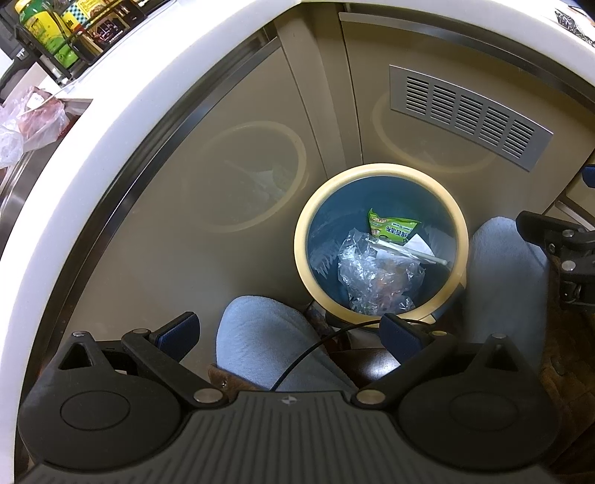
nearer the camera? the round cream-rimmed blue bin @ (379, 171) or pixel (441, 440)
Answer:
pixel (441, 440)
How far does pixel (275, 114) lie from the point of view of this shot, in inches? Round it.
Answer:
around 14 inches
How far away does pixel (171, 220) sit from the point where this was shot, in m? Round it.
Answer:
around 0.30 meters
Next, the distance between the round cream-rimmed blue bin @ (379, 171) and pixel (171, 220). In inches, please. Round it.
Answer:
around 14 inches
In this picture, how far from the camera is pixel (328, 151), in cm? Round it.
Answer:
around 49 centimeters
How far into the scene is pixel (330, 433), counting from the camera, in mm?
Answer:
around 48 millimeters
